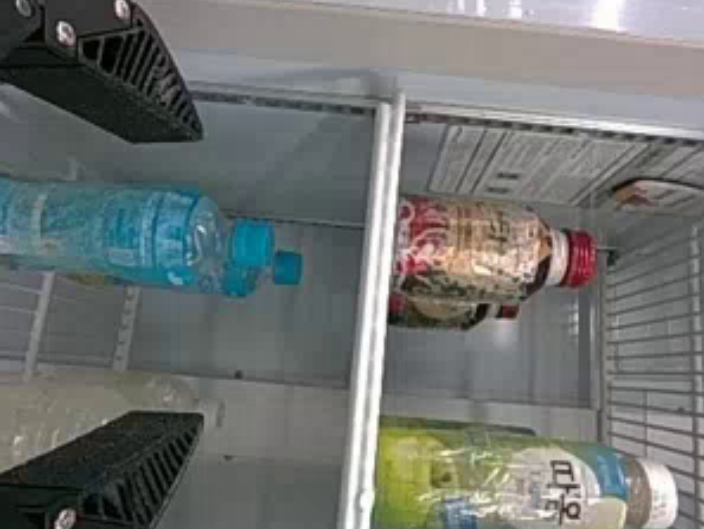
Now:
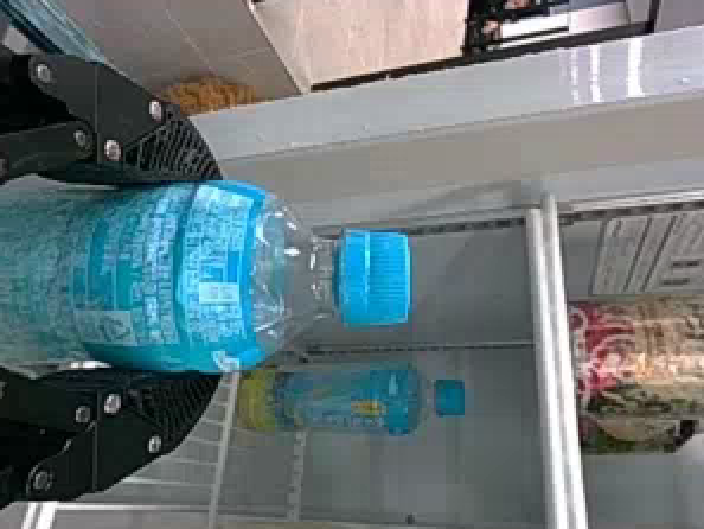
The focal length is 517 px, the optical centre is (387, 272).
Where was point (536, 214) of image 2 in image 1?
[386, 109]
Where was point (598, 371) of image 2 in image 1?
[415, 257]
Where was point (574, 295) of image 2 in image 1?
[410, 189]
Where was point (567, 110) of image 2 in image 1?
[428, 14]
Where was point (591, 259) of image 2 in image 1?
[432, 158]
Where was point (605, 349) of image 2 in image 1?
[424, 239]
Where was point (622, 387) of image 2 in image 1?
[431, 272]
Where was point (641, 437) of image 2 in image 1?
[445, 316]
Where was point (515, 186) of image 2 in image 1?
[372, 77]
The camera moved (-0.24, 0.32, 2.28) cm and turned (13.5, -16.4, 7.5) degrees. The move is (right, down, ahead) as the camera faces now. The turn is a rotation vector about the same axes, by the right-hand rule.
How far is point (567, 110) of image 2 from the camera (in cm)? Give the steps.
Match in image 1: (428, 14)
Lens distortion: small
With the camera's turn undone = (428, 14) rotated by (-13.5, 16.4, -7.5) degrees = (548, 131)
Disparity in y = 131 - 110 = 21 px
Pixels from centre = 131 - 272 = -141 px
Depth = (focal length * move down - pixels from centre * move ahead) / disparity = (517 * 0.32 - (-141) * 2.28) / 21 = (165.44 - (-321.48)) / 21 = 486.92 / 21 = 23.2 cm
